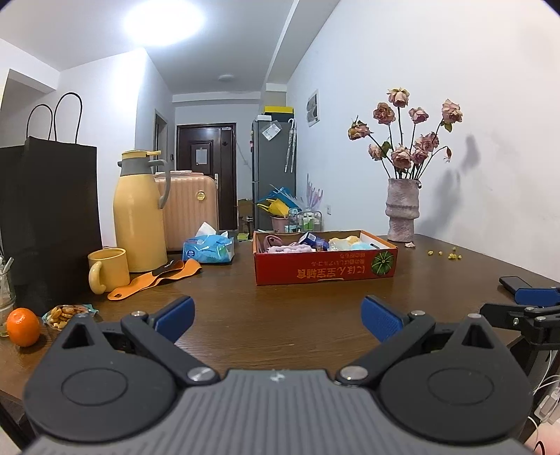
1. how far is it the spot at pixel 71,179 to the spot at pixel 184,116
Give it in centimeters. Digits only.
473
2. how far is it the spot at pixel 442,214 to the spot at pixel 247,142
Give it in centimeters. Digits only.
433
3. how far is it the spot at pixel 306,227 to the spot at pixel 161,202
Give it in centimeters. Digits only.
178
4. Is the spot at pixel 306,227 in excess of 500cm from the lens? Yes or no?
no
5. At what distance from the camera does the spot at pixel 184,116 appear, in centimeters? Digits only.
439
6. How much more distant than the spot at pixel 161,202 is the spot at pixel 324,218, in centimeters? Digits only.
174
